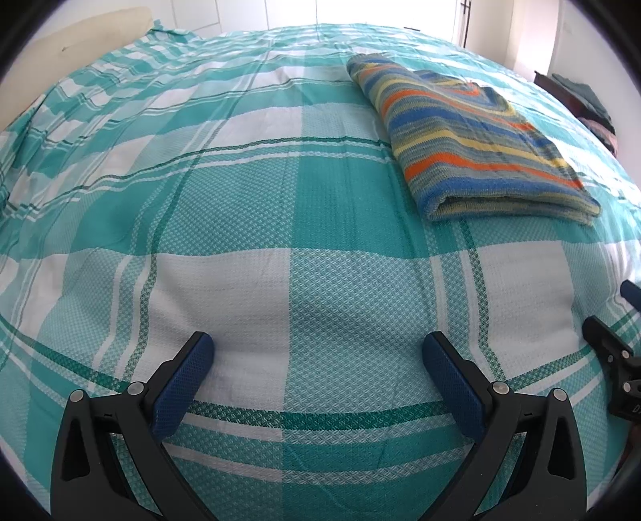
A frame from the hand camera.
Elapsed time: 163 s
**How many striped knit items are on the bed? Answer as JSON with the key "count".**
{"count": 1}

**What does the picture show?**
A folded, striped knit item lies on a bed with a checked cover, with black gripper fingers in the foreground.

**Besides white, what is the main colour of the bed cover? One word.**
Teal

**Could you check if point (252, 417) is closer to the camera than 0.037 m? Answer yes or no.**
No

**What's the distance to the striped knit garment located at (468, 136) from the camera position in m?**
~0.132 m

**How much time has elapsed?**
163 seconds

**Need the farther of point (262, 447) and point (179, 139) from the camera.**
Point (179, 139)

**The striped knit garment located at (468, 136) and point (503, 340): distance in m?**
~0.135 m

